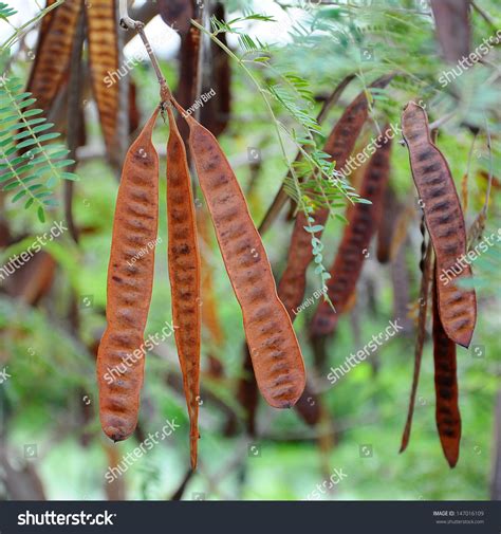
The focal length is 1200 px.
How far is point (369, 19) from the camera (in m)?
0.715
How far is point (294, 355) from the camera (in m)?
0.530
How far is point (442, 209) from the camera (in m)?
0.566
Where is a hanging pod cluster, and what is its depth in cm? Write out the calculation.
Position in the image: (186, 279)
Edge pixels: (173, 98), (196, 463)
Size in the image = √((196 - 173)² + (463 - 98)²) = 366 px
Physical size ≈ 16.0 cm
Distance from the camera = focal length × physical size / size in the image = 1200 × 16.0 / 366 = 52.5 cm
